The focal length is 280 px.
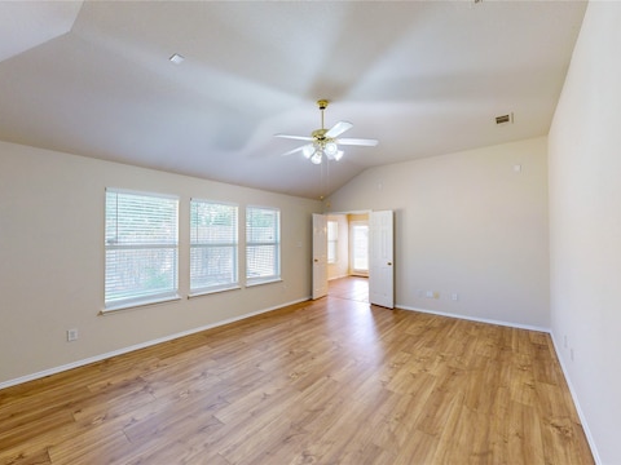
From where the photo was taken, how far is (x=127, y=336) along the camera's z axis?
356 centimetres

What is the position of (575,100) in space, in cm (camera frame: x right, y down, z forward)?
(218, -110, 241)

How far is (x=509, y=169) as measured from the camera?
4.57 metres

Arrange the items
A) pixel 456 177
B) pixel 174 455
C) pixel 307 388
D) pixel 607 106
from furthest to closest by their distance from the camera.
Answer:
pixel 456 177, pixel 307 388, pixel 174 455, pixel 607 106

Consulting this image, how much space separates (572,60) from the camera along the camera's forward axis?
8.02 ft

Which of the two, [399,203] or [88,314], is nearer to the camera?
[88,314]

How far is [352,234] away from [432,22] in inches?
323

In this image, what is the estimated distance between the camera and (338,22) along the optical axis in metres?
1.95

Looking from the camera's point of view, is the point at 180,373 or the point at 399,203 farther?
the point at 399,203

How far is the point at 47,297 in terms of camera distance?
2.96m

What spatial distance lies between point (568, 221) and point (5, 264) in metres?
5.51

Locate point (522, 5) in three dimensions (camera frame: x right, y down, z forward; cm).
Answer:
(137, -148, 189)

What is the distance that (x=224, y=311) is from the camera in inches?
185

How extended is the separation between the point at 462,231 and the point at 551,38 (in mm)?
3271

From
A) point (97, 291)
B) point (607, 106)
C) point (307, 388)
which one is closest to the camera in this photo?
point (607, 106)

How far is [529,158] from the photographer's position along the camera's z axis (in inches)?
173

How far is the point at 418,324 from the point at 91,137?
514cm

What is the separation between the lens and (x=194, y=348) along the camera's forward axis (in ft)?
12.1

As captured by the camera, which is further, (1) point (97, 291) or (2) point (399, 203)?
(2) point (399, 203)

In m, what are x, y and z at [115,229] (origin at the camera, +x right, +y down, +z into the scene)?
(-2.49, -0.04, 3.50)

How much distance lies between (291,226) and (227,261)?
66.6 inches

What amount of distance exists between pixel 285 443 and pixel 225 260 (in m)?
3.27

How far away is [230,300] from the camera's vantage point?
4.82 m
